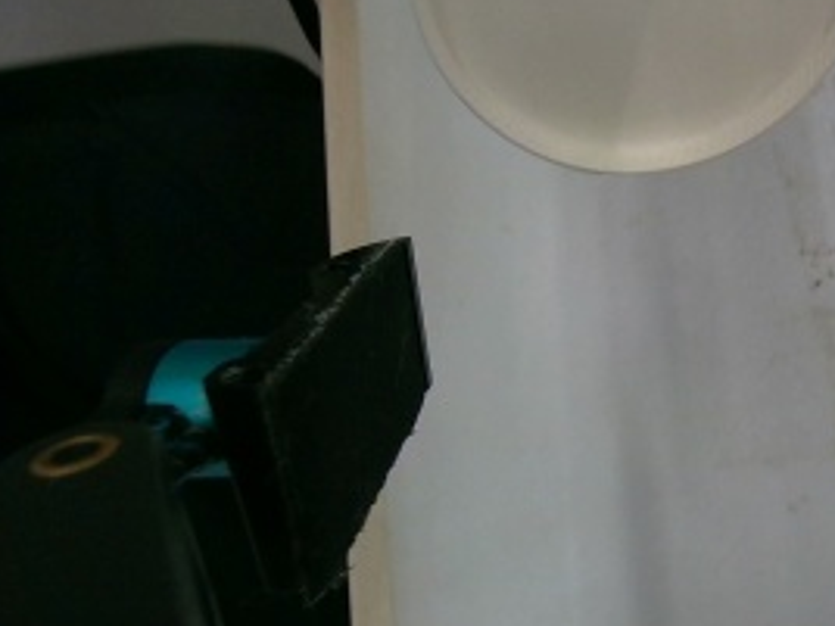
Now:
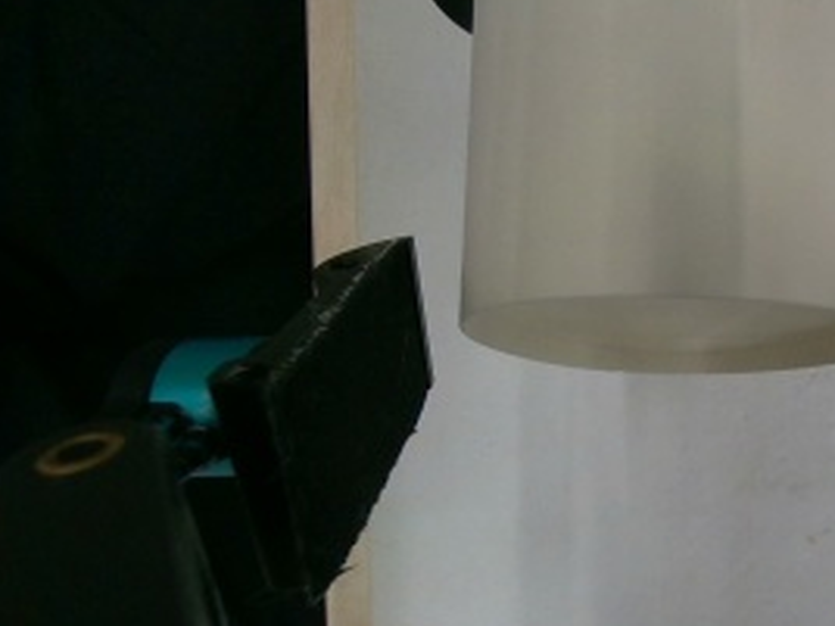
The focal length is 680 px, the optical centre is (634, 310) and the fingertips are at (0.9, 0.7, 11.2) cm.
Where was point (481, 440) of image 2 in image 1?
[483, 440]
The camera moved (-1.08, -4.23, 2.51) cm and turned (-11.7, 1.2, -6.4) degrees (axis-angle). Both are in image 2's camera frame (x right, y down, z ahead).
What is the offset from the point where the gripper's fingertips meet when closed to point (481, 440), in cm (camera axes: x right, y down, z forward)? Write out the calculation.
Match in image 1: (483, 440)
Lens distortion: small
With the camera's turn undone = (483, 440) rotated by (11.7, -1.2, 6.4) degrees = (465, 282)
Shift in y = 282 − 440 = -158 px
Pixels from centre = 282 − 310 = -28 px
Depth = (focal length × move down − pixels from centre × move ahead) ÷ shift = (680 × (-4.23) − (-28) × 2.51) ÷ (-158) = (-2876.4 − (-70.28)) ÷ (-158) = -2806.12 ÷ (-158) = 17.8 cm
Right of the camera = (x − centre x) × depth ÷ focal length = (481 − 634) × 17.8 ÷ 680 = -4.0 cm
Down from the camera = (y − centre y) × depth ÷ focal length = (440 − 310) × 17.8 ÷ 680 = 3.4 cm
From the fingertips = (right, down, depth) − fingertips = (-4.0, 3.4, 17.8) − (0.9, 0.7, 11.2) = (-4.9, 2.7, 6.6) cm
Between the fingers? no
